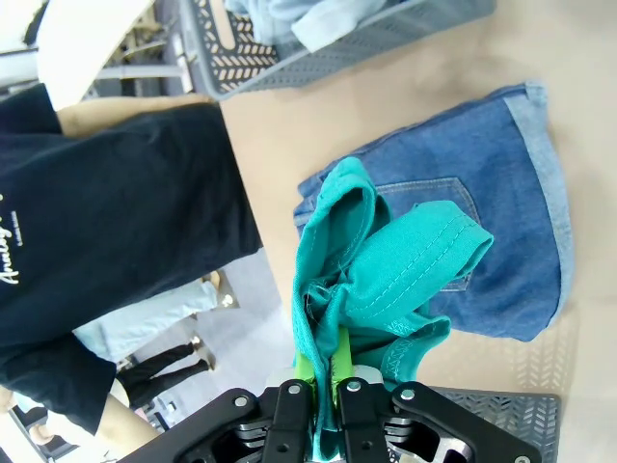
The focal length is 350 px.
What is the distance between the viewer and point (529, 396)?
0.36 m

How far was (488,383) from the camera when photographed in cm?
39.8

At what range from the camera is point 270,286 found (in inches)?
75.50

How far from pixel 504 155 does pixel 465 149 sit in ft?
0.12

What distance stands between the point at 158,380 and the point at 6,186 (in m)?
2.55

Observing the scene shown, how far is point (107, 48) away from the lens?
2.230 feet

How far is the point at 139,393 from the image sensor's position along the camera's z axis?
2301 mm

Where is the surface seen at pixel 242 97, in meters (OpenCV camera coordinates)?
(-0.098, -0.201, 0.490)

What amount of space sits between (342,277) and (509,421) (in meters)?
0.38

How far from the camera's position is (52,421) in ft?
5.85

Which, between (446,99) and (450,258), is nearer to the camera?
(450,258)

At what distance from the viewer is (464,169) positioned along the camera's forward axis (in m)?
0.30

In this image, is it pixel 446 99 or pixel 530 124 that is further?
pixel 446 99

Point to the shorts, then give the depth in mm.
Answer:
(501, 222), 298 mm

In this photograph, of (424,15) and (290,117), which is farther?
(290,117)

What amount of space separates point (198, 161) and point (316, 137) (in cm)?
21.8

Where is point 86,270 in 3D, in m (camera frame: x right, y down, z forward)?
(-0.307, 0.052, 0.415)

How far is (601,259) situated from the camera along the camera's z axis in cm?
27.3
